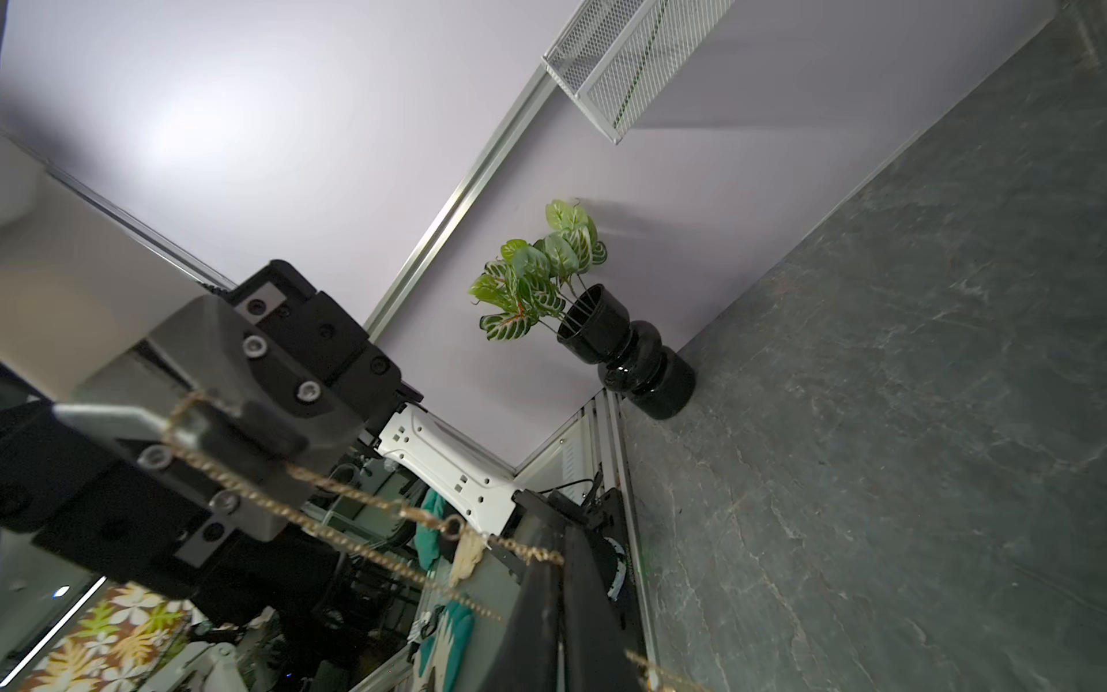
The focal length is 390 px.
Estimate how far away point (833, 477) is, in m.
0.328
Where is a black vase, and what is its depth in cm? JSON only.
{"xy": [643, 371], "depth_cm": 49.7}
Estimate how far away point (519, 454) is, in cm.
77.8
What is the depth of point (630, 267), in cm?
59.7
